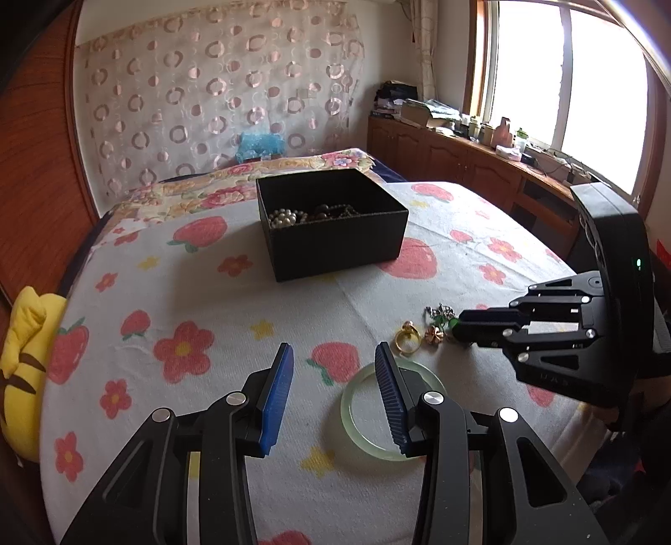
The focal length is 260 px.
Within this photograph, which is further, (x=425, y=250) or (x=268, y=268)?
(x=425, y=250)

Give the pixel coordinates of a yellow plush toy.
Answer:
[21, 356]

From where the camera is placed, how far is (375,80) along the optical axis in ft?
5.637

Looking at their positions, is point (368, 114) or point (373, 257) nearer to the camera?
point (373, 257)

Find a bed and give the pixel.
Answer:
(252, 176)

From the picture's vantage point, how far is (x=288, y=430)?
136mm

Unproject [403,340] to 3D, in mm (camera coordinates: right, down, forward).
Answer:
(52, 42, 189)

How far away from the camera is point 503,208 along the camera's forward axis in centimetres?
114.5

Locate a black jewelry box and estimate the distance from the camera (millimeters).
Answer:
[331,222], 205 millimeters

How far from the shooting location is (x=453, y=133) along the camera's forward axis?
1.436 metres

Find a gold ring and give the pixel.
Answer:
[406, 338]

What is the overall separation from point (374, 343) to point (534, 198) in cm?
135.0

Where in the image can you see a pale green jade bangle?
[365,413]

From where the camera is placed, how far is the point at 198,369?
161mm

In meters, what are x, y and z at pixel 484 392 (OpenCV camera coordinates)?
(0.110, 0.079, 0.155)

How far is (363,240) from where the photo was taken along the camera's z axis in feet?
0.750

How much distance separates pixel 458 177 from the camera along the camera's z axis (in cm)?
136.6

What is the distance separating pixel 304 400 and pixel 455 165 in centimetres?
164.3

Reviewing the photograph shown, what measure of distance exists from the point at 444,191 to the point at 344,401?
41.7 cm

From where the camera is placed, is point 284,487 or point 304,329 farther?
point 304,329

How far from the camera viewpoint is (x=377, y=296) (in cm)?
22.3

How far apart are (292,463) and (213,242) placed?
24.8 cm
